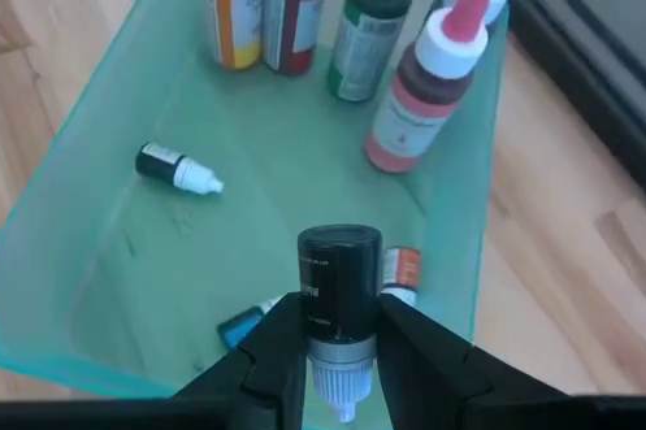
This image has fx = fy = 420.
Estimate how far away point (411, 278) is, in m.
0.219
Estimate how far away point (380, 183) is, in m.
0.258
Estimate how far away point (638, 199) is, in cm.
27.4
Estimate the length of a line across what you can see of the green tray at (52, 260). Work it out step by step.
Physical span ≈ 19.1 cm
Edge pixels: (28, 188), (484, 224)
Span in pixels = sqrt((484 - 28)^2 + (224 - 188)^2) = 457 px
